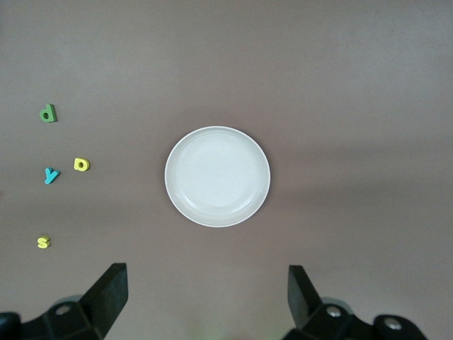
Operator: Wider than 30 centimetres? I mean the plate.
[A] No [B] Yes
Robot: A
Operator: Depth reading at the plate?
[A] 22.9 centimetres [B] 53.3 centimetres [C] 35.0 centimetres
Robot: B
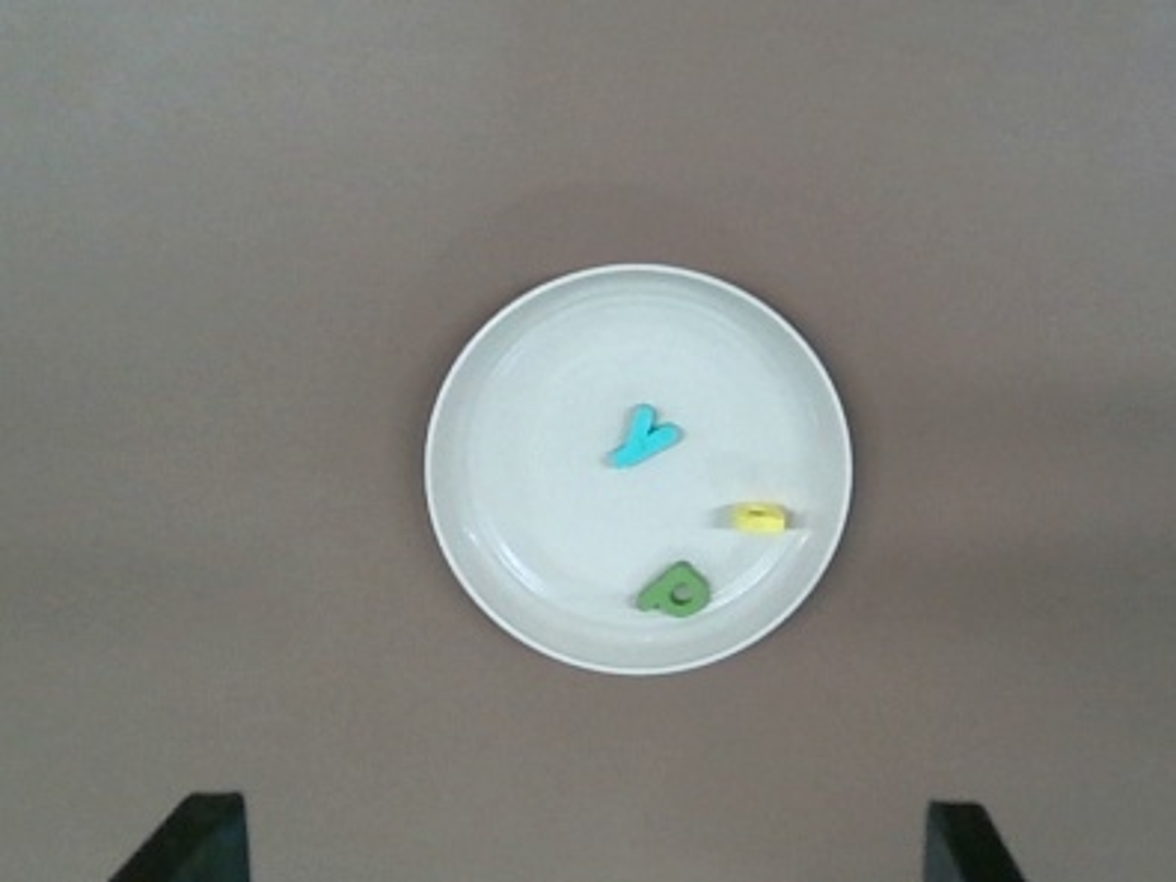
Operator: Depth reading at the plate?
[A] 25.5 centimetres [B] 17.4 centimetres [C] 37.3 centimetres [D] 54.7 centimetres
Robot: D
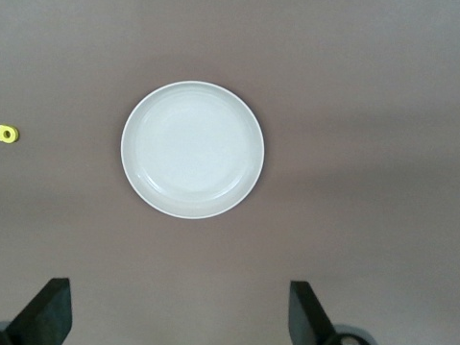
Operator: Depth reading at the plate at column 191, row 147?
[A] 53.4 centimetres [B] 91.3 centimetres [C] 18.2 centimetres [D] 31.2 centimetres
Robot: A
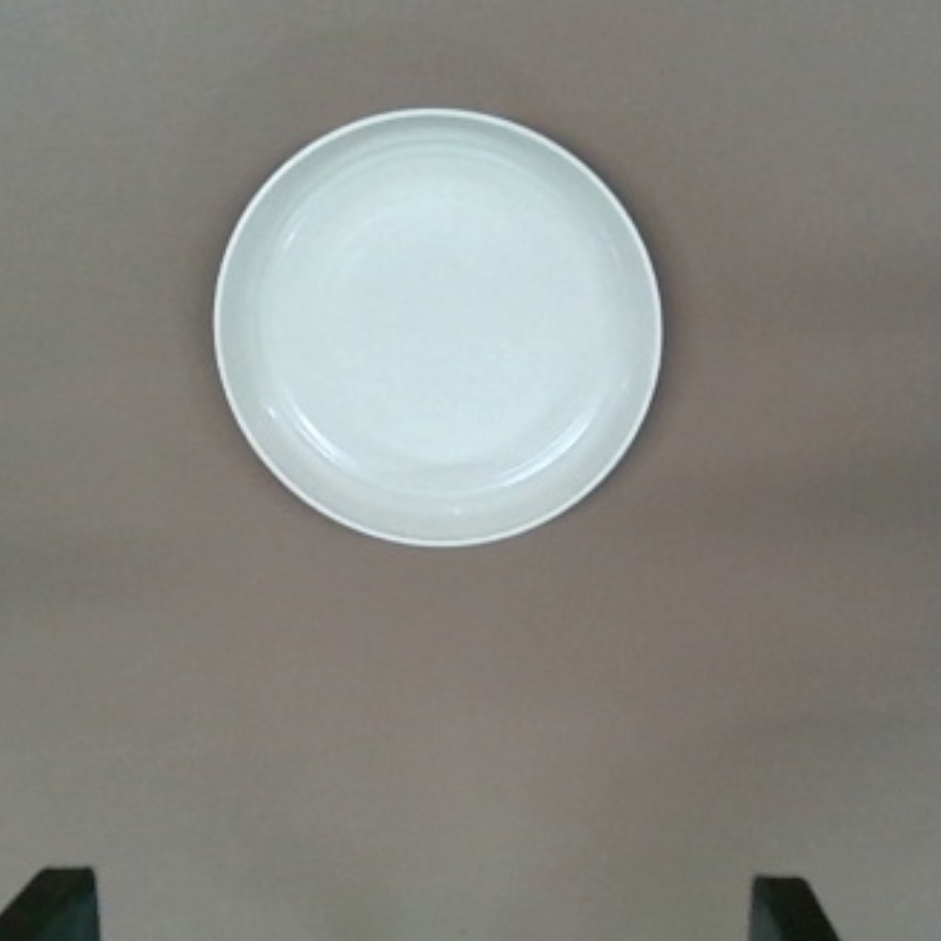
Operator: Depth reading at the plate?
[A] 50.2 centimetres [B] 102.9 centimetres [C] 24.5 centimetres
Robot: A
